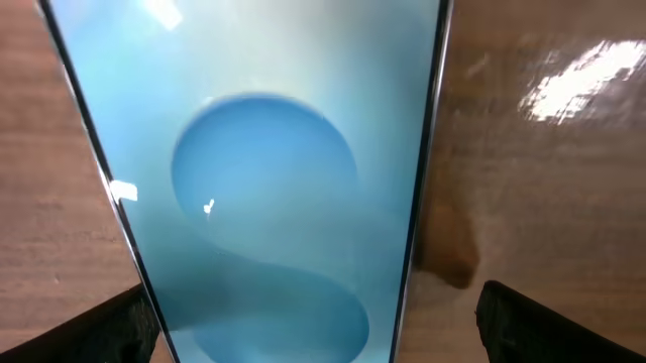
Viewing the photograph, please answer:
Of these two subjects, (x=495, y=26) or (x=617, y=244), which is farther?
(x=617, y=244)

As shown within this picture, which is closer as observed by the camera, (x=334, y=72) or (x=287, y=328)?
(x=334, y=72)

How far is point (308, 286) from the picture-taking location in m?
0.087

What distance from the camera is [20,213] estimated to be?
8.2 centimetres

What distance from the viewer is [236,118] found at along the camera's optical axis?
65 millimetres

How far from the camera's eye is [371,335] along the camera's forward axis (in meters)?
0.102

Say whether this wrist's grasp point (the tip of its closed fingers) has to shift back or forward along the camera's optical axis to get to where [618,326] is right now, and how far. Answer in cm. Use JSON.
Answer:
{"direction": "forward", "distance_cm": 1.8}

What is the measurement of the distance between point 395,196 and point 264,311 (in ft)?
0.156

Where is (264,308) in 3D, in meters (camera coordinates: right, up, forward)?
(-0.016, -0.034, 0.089)

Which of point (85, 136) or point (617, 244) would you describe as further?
point (617, 244)

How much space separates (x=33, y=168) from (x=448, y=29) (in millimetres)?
98

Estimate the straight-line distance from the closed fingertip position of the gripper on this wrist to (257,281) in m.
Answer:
0.021

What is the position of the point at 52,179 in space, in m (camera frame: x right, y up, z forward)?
(-0.065, 0.001, 0.078)

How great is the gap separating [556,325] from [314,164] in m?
0.060

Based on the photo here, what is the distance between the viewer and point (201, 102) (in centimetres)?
6.4

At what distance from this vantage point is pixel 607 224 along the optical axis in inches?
3.61

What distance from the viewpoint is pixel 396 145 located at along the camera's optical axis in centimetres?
7.2

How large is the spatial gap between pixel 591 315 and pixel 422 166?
0.290ft

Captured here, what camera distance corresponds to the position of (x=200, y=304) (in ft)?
0.288

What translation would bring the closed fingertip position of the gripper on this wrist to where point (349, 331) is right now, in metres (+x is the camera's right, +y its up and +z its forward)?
(0.009, -0.011, 0.002)

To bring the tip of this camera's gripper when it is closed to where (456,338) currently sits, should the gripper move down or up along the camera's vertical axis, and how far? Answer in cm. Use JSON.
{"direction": "down", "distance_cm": 2.0}

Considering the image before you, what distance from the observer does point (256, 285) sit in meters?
0.085

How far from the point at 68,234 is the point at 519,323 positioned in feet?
0.379

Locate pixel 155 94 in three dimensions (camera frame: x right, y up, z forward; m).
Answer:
(-0.033, 0.017, 0.063)

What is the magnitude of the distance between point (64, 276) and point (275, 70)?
8.6cm
